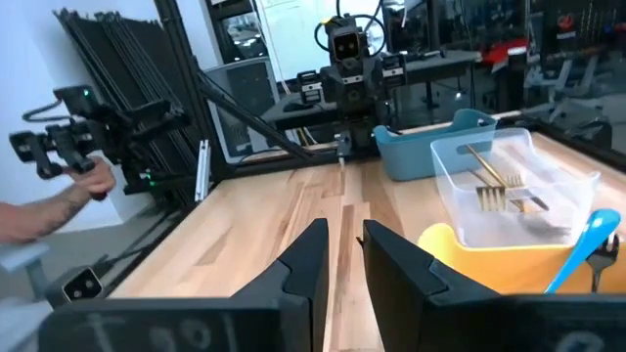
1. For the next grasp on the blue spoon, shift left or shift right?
That's right.
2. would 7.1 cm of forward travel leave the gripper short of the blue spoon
yes
